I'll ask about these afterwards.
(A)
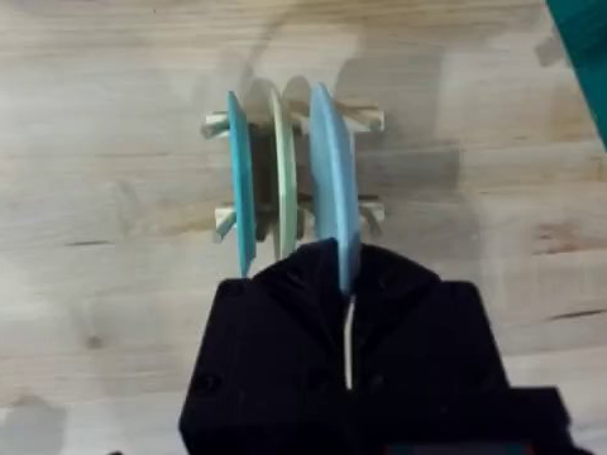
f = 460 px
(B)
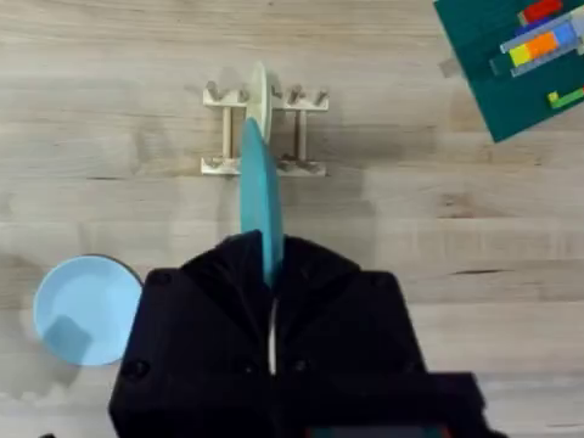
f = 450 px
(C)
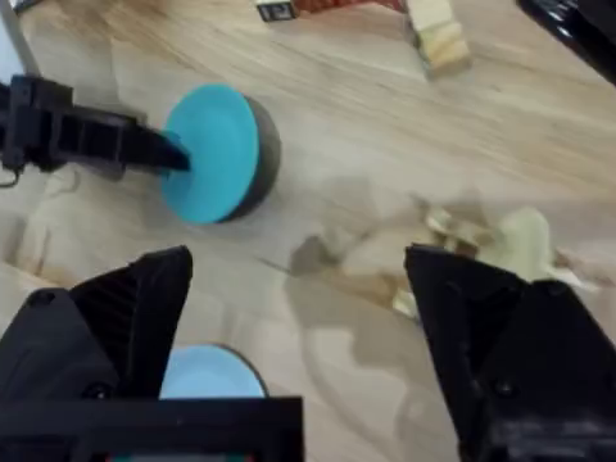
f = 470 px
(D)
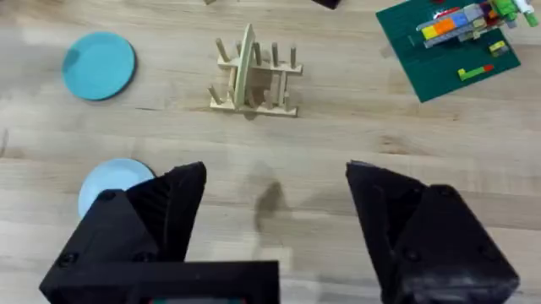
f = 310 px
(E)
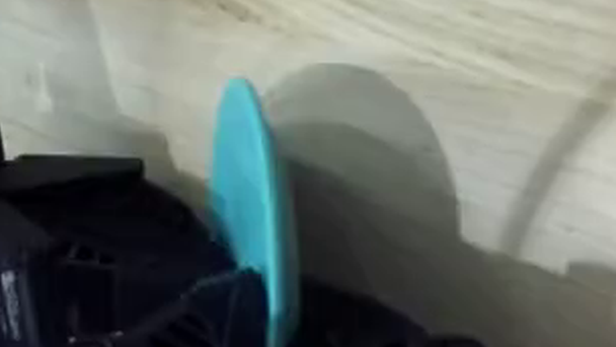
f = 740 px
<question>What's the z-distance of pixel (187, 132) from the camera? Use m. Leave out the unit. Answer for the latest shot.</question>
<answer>0.279</answer>
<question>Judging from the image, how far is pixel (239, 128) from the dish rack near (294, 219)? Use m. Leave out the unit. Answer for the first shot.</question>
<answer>0.070</answer>
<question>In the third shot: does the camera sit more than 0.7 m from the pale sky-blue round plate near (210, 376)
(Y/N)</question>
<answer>N</answer>
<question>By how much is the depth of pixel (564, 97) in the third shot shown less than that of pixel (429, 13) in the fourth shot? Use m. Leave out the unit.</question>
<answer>0.111</answer>
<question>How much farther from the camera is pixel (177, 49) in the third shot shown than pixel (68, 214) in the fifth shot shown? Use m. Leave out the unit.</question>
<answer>0.175</answer>
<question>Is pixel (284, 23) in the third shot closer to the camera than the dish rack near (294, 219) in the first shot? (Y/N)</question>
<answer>N</answer>
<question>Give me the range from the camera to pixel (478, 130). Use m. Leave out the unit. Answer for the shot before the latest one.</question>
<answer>0.438</answer>
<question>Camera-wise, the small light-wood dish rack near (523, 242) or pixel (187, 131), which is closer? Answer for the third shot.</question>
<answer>small light-wood dish rack near (523, 242)</answer>
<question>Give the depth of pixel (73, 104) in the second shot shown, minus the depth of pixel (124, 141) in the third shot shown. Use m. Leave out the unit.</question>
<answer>0.099</answer>
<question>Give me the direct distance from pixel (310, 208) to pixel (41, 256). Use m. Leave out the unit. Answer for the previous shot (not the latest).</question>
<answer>0.382</answer>
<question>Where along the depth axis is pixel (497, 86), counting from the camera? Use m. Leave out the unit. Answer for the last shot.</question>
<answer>0.204</answer>
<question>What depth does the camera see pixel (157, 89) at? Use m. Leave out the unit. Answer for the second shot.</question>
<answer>0.446</answer>
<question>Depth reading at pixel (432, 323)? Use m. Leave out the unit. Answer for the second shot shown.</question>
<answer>0.486</answer>
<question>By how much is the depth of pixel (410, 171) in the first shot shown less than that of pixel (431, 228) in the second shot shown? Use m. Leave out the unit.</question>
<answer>0.130</answer>
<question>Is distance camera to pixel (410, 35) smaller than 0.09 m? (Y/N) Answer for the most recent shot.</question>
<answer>N</answer>
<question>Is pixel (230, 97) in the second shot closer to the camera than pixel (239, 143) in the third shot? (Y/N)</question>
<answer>N</answer>
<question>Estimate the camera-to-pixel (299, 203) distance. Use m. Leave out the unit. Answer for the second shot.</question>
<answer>0.466</answer>
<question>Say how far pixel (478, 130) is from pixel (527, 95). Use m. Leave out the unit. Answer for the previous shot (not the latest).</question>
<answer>0.091</answer>
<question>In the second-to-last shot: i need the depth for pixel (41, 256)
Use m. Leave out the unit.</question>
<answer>0.432</answer>
